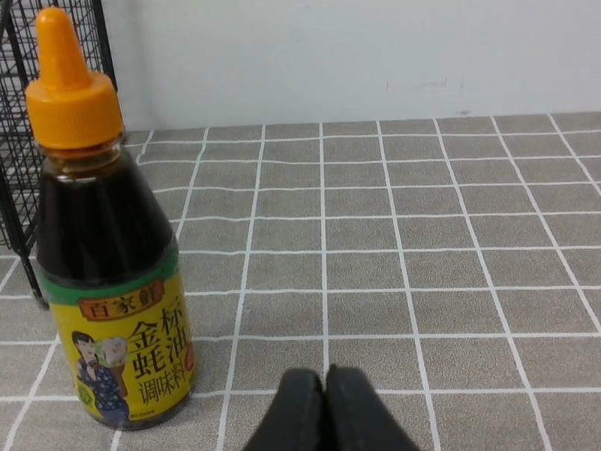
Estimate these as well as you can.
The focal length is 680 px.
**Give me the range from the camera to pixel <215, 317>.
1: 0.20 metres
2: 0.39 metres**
2: 0.39 metres

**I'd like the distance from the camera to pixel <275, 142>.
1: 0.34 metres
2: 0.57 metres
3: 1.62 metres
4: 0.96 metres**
2: 0.57 metres

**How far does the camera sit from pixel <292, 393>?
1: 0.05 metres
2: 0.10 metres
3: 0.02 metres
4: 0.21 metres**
2: 0.10 metres

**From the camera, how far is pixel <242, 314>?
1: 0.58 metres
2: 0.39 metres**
2: 0.39 metres

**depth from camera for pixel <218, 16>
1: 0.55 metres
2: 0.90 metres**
1: 0.55 metres

